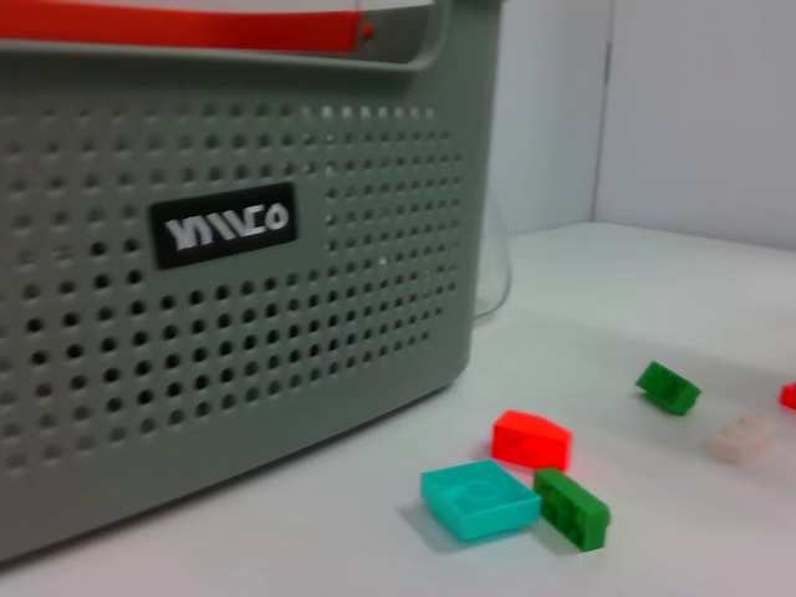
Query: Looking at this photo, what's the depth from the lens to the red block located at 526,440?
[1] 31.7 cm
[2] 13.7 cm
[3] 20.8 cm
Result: 1
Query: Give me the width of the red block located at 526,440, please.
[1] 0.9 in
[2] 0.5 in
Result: 1
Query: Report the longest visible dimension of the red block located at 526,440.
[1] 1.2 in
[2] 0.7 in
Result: 1
